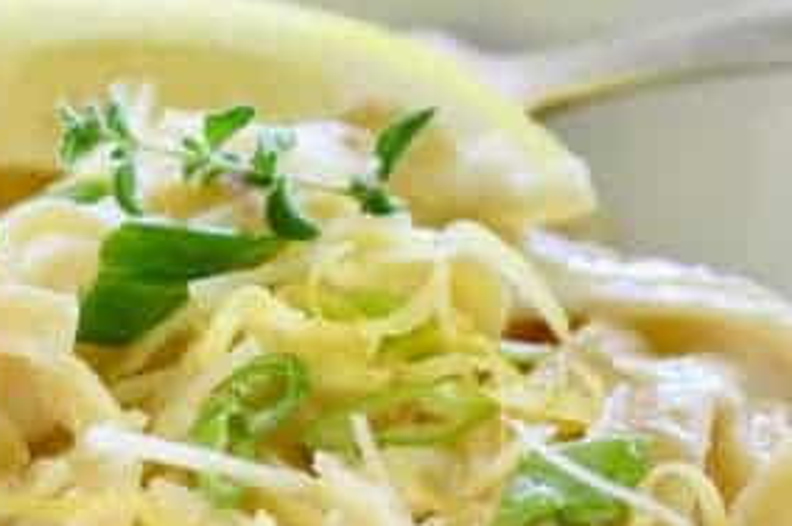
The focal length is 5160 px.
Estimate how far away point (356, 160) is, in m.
0.470
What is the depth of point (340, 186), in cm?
46.0
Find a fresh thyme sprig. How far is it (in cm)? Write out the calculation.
Pixel: (194, 247)
Opposite edges: (104, 236), (432, 118)
Size in the image = sqrt((432 - 104)^2 + (236 - 118)^2) = 349 px
Physical size: about 3.0 cm
Distance from the camera = focal length * physical size / size in the image = 5160 * 3.0 / 349 = 44.4 cm
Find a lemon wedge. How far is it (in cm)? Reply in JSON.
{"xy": [180, 46], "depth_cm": 48.7}
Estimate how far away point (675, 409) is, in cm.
45.5
